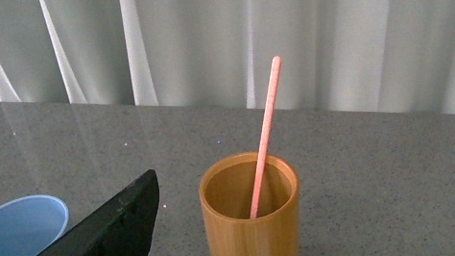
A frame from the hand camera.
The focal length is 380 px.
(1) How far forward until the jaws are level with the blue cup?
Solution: 6.2 inches
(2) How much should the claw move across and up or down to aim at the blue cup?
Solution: Left by 9.7 inches; down by 8.2 inches
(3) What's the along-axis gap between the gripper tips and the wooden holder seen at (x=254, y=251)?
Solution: 4.8 inches
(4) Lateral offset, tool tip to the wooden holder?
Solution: Left by 1.0 inches
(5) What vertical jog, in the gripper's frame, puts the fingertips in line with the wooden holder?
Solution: Down by 7.3 inches
